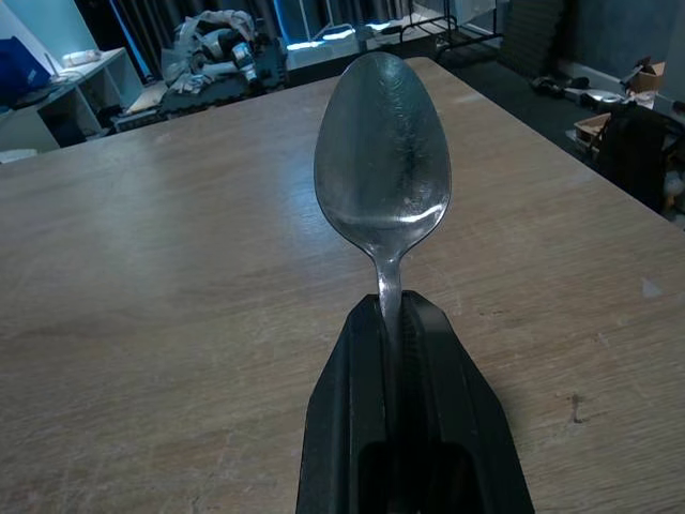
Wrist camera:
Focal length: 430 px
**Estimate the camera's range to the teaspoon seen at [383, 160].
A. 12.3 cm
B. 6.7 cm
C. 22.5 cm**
A. 12.3 cm

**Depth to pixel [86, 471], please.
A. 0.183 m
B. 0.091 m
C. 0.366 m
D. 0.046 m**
A. 0.183 m

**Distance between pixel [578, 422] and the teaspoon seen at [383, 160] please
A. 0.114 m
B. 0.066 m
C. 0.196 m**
A. 0.114 m

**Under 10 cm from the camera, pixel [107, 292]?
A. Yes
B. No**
B. No

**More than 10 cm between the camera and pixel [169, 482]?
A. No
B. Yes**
B. Yes

